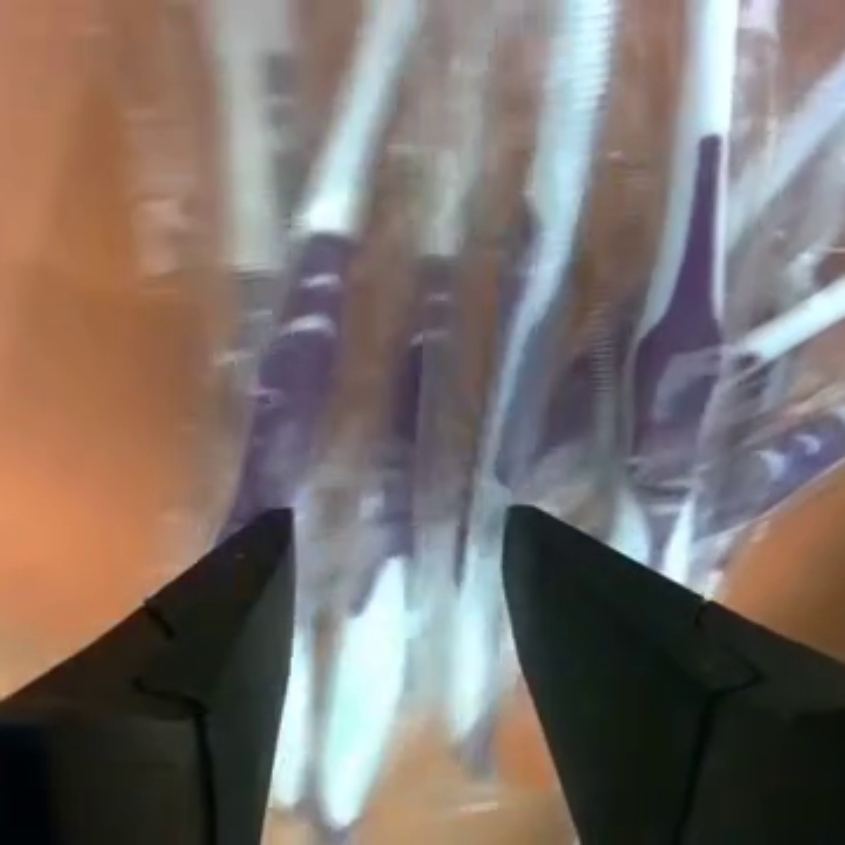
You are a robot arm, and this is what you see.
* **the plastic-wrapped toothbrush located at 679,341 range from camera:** 12.2 centimetres
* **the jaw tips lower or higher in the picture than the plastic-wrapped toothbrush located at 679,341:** lower
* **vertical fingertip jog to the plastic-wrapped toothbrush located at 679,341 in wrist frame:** 2.4 centimetres up
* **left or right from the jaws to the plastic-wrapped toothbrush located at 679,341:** right
